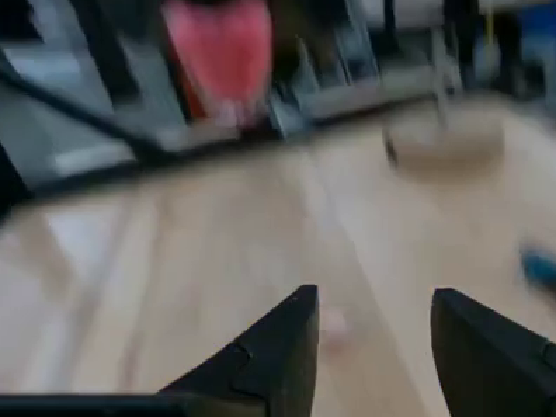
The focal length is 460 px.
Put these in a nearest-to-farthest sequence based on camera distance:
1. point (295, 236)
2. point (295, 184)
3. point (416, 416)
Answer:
point (416, 416) < point (295, 236) < point (295, 184)

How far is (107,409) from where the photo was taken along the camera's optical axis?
3.5cm

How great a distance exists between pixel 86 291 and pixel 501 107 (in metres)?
0.569

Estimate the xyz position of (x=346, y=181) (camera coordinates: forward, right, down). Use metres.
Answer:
(0.522, 0.080, -0.031)

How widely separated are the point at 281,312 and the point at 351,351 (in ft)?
0.759

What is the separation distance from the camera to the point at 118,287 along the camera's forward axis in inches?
17.31

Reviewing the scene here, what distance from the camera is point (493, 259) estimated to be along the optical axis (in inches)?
13.60

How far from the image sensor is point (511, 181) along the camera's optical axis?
1.441 feet

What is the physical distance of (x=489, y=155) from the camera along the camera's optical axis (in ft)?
1.615

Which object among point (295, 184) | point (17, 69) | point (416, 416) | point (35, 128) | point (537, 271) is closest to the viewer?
point (416, 416)

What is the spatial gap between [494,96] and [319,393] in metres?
0.566

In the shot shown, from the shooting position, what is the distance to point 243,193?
55.8 cm

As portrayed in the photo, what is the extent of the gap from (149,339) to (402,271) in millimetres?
207

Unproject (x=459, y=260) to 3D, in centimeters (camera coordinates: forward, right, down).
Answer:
(35.4, 14.8, 4.2)

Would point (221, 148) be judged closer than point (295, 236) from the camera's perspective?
No

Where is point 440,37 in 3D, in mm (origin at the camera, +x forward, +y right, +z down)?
(480, 176, -186)

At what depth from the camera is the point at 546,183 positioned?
16.58 inches

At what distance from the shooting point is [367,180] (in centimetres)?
51.3

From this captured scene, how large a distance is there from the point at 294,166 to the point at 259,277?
231 millimetres

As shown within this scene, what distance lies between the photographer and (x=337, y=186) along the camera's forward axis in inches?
20.45

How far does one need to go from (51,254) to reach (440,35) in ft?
1.612

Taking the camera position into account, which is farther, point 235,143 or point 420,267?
point 235,143

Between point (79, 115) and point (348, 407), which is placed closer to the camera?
point (348, 407)
